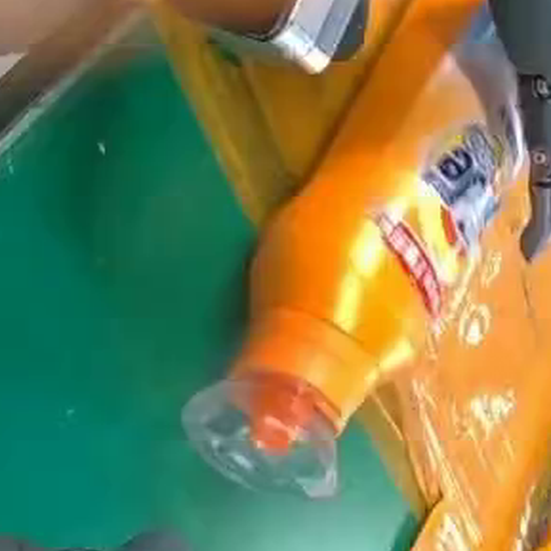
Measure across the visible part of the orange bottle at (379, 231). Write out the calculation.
Actual size ≈ 7.4 cm
Endpoints: (306, 185), (460, 283)
Apparent size = sqrt((460 - 306)^2 + (283 - 185)^2) = 183 px
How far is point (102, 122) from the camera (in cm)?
26.5
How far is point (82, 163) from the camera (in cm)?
26.2
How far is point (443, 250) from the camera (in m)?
0.32
